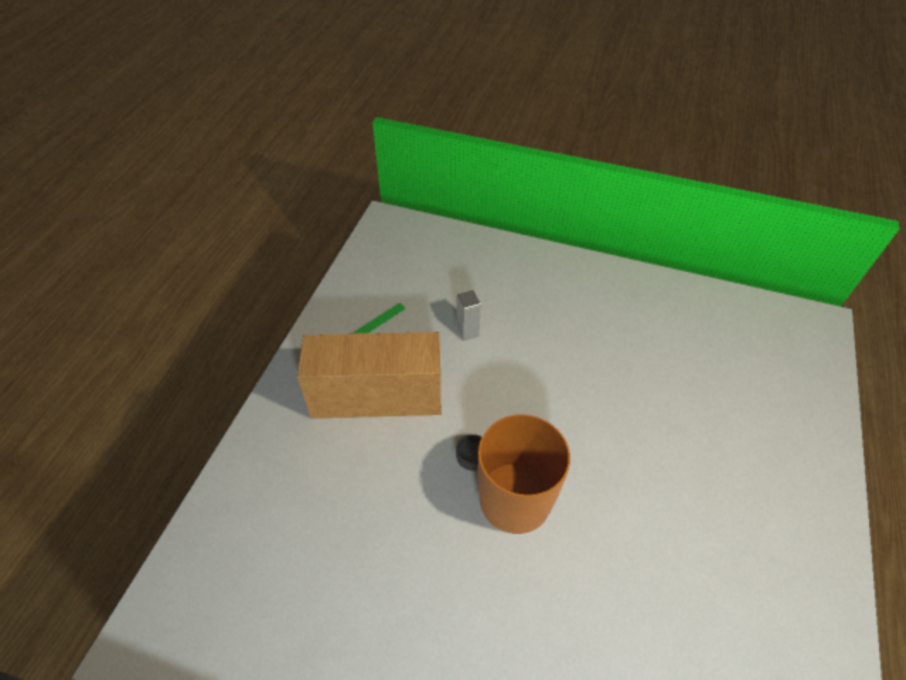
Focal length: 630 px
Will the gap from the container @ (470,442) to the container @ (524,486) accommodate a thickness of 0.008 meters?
Yes.
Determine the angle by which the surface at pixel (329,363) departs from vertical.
Approximately 90°.
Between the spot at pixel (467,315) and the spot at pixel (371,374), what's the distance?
Approximately 0.214 meters.
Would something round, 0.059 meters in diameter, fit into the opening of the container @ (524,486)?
Yes.
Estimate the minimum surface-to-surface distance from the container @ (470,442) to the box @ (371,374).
Approximately 0.060 meters.
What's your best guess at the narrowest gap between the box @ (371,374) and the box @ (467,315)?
Approximately 0.081 meters.
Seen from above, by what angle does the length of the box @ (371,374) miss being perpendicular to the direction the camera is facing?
Approximately 2°.
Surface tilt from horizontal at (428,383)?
Approximately 90°.
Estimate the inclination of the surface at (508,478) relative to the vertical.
Approximately 90°.
